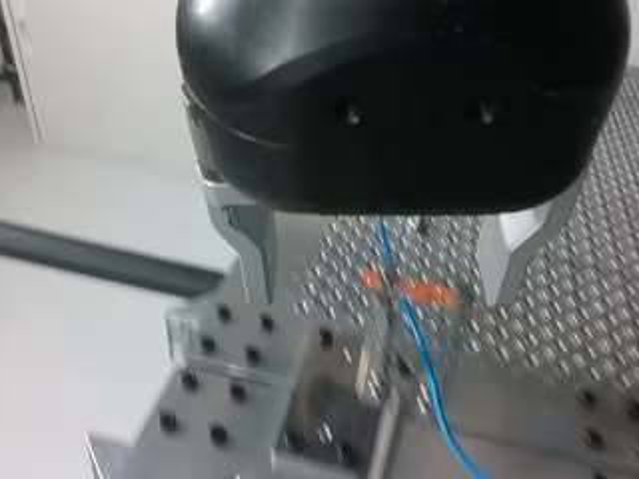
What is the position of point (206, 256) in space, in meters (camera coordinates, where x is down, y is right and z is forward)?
(0.043, -0.281, 1.519)

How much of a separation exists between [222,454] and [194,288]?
183 millimetres

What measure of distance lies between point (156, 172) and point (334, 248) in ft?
4.594

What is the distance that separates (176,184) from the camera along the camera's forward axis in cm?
174.4

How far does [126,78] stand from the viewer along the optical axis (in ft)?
5.341

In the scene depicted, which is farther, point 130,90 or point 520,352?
point 130,90

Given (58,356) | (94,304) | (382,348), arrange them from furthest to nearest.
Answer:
(94,304), (58,356), (382,348)

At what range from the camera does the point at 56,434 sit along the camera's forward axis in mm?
1150

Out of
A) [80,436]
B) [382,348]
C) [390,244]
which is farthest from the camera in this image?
[80,436]

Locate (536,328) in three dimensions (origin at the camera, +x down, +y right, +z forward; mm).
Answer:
(64, 156, 435)

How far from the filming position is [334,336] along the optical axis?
15.98 inches

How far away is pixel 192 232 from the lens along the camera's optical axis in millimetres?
1587

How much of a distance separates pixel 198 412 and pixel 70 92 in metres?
1.550

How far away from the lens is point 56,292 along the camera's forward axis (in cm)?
142.8

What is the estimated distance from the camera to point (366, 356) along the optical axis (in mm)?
395

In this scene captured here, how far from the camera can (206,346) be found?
15.45 inches

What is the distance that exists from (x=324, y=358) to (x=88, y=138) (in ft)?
5.158

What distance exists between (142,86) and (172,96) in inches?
3.29

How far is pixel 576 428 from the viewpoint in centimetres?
36.8

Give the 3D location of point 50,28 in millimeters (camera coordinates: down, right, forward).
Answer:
(-541, -689, 1593)

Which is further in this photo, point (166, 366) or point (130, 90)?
point (130, 90)

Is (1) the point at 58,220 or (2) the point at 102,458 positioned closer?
(2) the point at 102,458

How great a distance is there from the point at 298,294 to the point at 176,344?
0.099m
